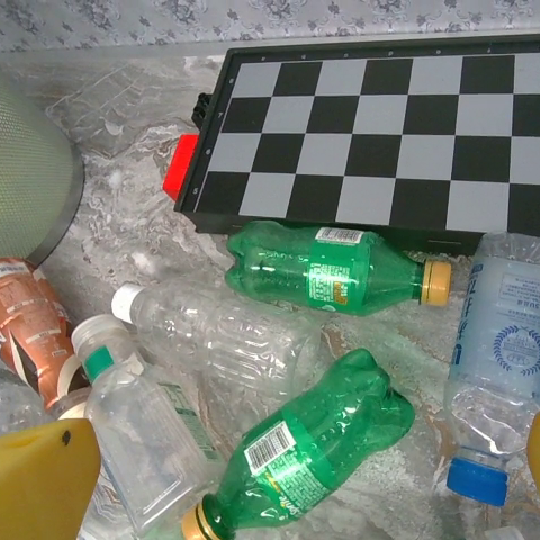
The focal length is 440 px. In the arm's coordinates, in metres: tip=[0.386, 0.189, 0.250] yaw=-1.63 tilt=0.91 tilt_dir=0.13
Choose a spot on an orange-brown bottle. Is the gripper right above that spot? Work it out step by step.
Orange-brown bottle: pixel (20, 312)
Spot straight below the gripper: (394, 463)
Error right in the picture ≈ -0.278 m
Error up in the picture ≈ 0.114 m
Picture right, in the arm's axes = (cos(yaw), sin(yaw)) = (cos(-1.63), sin(-1.63)) = (-0.059, -0.998)
Picture up, in the arm's axes = (-sin(yaw), cos(yaw)) = (0.998, -0.059)
Move = error right * picture right + error up * picture up = -0.278 * (-0.059, -0.998) + 0.114 * (0.998, -0.059) = (0.130, 0.271) m
New position = tip + move = (0.386, 0.189) + (0.130, 0.271) = (0.516, 0.460) m
Distance to move = sqrt(0.130^2 + 0.271^2) = 0.301 m
Lined up (within 0.02 m)? 0.301 >= 0.02, so no
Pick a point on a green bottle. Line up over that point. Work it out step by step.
Green bottle: pixel (298, 455)
Spot straight below the gripper: (394, 463)
Error right in the picture ≈ -0.050 m
Error up in the picture ≈ 0.005 m
Picture right, in the arm's axes = (cos(yaw), sin(yaw)) = (cos(-1.63), sin(-1.63)) = (-0.059, -0.998)
Picture up, in the arm's axes = (-sin(yaw), cos(yaw)) = (0.998, -0.059)
Move = error right * picture right + error up * picture up = -0.050 * (-0.059, -0.998) + 0.005 * (0.998, -0.059) = (0.008, 0.050) m
New position = tip + move = (0.386, 0.189) + (0.008, 0.050) = (0.394, 0.239) m
Distance to move = sqrt(0.008^2 + 0.050^2) = 0.051 m
Lined up already (within 0.02 m)? 0.051 >= 0.02, so no
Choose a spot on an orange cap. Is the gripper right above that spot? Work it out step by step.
Orange cap: pixel (438, 272)
Spot straight below the gripper: (394, 463)
Error right in the picture ≈ 0.042 m
Error up in the picture ≈ 0.115 m
Picture right, in the arm's axes = (cos(yaw), sin(yaw)) = (cos(-1.63), sin(-1.63)) = (-0.059, -0.998)
Picture up, in the arm's axes = (-sin(yaw), cos(yaw)) = (0.998, -0.059)
Move = error right * picture right + error up * picture up = 0.042 * (-0.059, -0.998) + 0.115 * (0.998, -0.059) = (0.112, -0.049) m
New position = tip + move = (0.386, 0.189) + (0.112, -0.049) = (0.498, 0.140) m
Distance to move = sqrt(0.112^2 + (-0.049)^2) = 0.122 m
Lined up (within 0.02 m)? 0.122 >= 0.02, so no
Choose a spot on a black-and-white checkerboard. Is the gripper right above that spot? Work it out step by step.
Black-and-white checkerboard: pixel (450, 141)
Spot straight below the gripper: (394, 463)
Error right in the picture ≈ 0.066 m
Error up in the picture ≈ 0.220 m
Picture right, in the arm's axes = (cos(yaw), sin(yaw)) = (cos(-1.63), sin(-1.63)) = (-0.059, -0.998)
Picture up, in the arm's axes = (-sin(yaw), cos(yaw)) = (0.998, -0.059)
Move = error right * picture right + error up * picture up = 0.066 * (-0.059, -0.998) + 0.220 * (0.998, -0.059) = (0.216, -0.079) m
New position = tip + move = (0.386, 0.189) + (0.216, -0.079) = (0.602, 0.110) m
Distance to move = sqrt(0.216^2 + (-0.079)^2) = 0.230 m
Lined up (within 0.02 m)? 0.230 >= 0.02, so no
